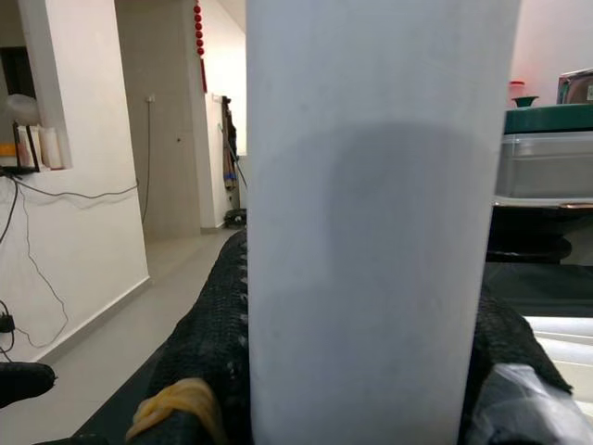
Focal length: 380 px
Input: Judge whether the spot at [389, 228] lies more than 0.1m away from the camera.
Output: no
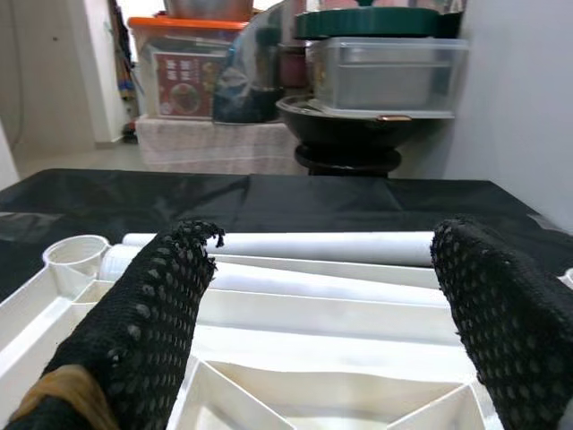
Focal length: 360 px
Input: Judge whether the spot at [99, 195] lies more than 0.38m away from the camera.
Output: yes
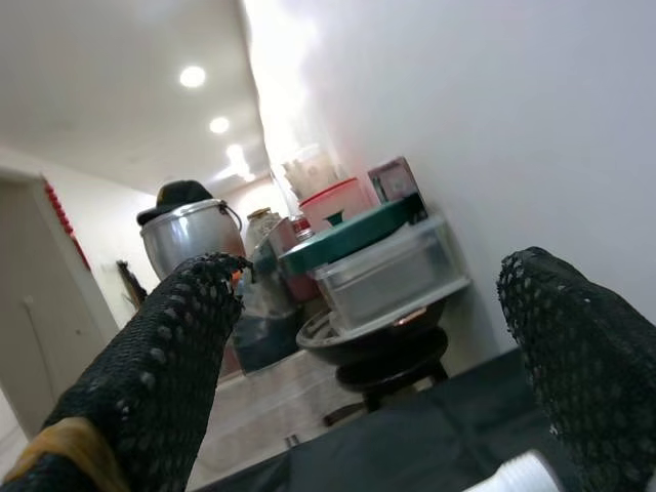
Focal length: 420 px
Input: Judge whether the spot at [207, 291] lies more than 0.05m away from the camera.
Output: yes
